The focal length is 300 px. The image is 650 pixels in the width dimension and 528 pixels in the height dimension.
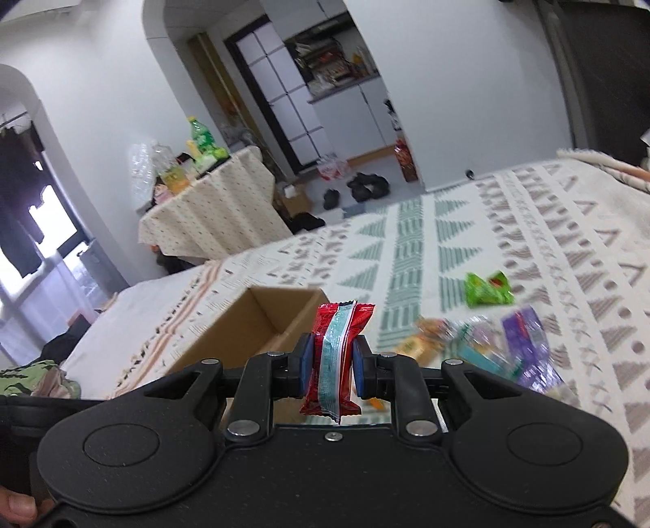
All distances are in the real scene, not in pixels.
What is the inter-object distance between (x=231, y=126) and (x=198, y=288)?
2836 millimetres

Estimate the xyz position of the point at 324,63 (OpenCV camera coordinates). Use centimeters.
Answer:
(-8.6, -207.1, 258.9)

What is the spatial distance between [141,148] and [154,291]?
1.233m

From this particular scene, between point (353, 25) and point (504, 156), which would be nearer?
point (504, 156)

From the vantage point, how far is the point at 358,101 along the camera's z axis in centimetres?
240.4

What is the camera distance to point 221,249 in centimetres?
100.8

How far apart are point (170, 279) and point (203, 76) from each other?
2947 millimetres

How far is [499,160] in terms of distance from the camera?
4.455 ft

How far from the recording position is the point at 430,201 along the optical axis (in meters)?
0.615

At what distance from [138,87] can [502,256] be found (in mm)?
2155

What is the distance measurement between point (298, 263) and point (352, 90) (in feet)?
7.522

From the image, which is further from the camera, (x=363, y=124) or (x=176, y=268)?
(x=363, y=124)

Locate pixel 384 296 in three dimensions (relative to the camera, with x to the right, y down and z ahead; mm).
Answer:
(77, 45, 445)

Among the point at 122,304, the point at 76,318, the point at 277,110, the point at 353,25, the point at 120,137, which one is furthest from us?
the point at 277,110

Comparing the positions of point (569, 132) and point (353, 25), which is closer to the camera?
point (569, 132)

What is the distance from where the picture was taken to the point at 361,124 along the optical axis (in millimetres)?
2543

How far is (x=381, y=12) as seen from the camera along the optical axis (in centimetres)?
104.2

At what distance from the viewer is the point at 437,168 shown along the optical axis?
4.925 feet

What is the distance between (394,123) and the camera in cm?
166.0

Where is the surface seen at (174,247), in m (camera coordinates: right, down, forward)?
(-0.580, -0.071, 0.996)

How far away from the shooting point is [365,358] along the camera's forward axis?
0.328 feet

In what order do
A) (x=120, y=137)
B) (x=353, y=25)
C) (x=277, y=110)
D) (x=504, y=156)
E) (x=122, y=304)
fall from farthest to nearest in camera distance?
(x=277, y=110)
(x=353, y=25)
(x=120, y=137)
(x=504, y=156)
(x=122, y=304)

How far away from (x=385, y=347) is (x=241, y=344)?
0.208 metres
